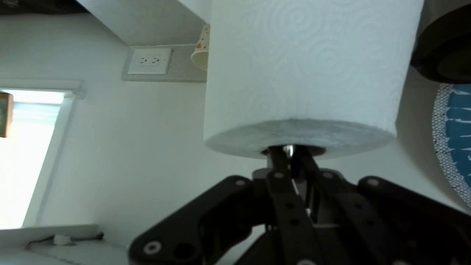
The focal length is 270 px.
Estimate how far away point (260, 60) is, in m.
0.135
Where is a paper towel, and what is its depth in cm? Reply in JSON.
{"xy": [310, 56], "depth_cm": 12.9}
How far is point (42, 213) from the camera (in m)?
0.750
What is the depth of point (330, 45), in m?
0.130
